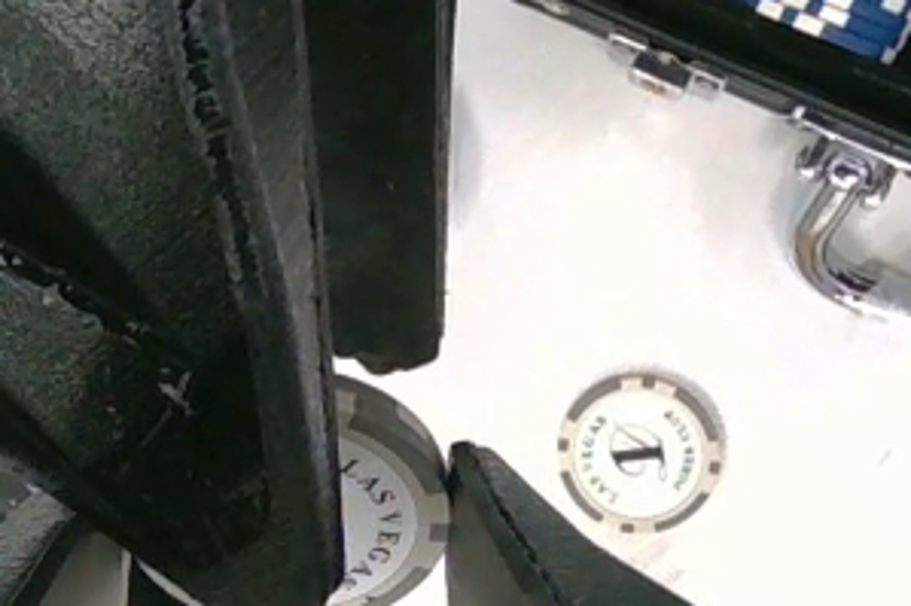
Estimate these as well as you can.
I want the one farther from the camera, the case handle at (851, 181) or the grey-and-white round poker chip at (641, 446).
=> The grey-and-white round poker chip.
